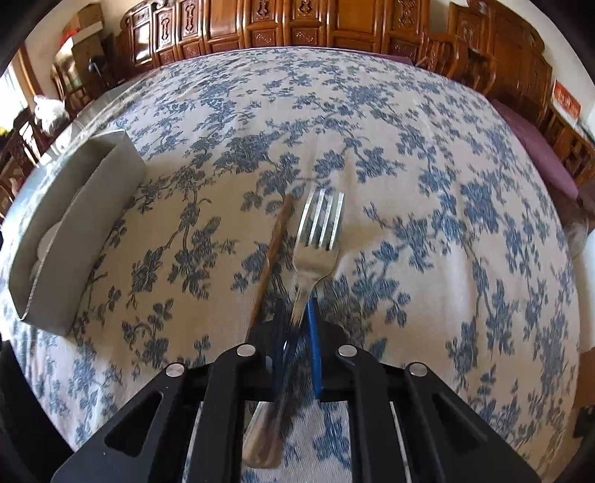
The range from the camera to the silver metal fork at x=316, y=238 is 150 mm.
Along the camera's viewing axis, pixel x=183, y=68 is 403 mm out.
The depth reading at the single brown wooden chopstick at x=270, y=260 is 145 mm.
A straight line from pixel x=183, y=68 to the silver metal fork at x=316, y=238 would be 618 mm long.
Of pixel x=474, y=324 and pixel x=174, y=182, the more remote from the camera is pixel x=174, y=182.
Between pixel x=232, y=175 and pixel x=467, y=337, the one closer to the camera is pixel x=467, y=337.
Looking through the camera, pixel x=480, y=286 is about 128 mm away.
